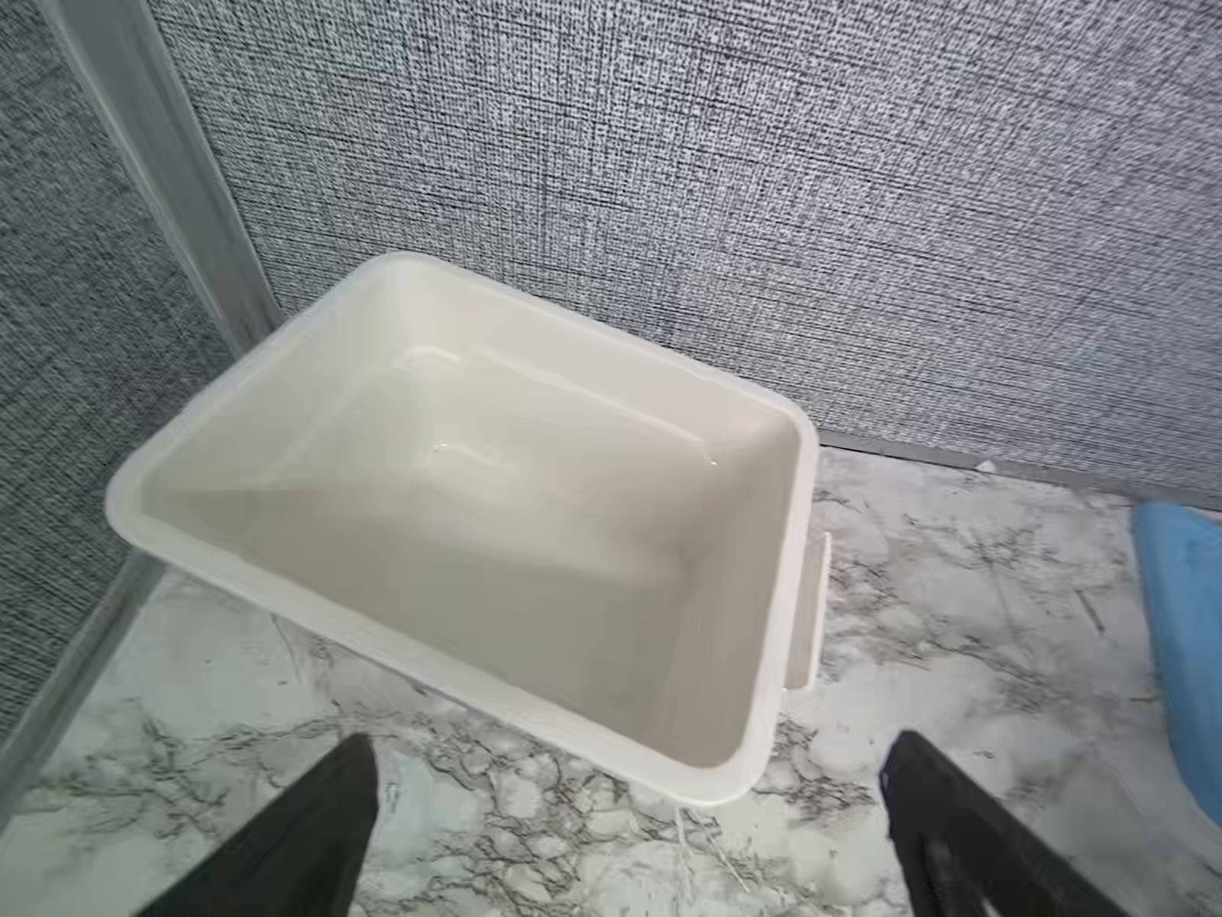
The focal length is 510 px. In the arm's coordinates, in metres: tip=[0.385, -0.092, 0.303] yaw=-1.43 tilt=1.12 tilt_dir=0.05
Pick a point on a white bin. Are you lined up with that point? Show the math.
White bin: at (444, 684)
Spot straight below the gripper: (537, 852)
Error right in the picture ≈ -0.052 m
Error up in the picture ≈ 0.048 m
Picture right, in the arm's axes = (cos(yaw), sin(yaw)) = (cos(-1.43), sin(-1.43)) = (0.140, -0.990)
Picture up, in the arm's axes = (-sin(yaw), cos(yaw)) = (0.990, 0.140)
Move = error right × picture right + error up × picture up = -0.052 × (0.140, -0.990) + 0.048 × (0.990, 0.140) = (0.040, 0.058) m
Goal = tip + move = (0.385, -0.092) + (0.040, 0.058) = (0.425, -0.034) m
Length of the move = √(0.040² + 0.058²) = 0.070 m
Lined up (within 0.02 m)? 0.070 ≥ 0.02, so no
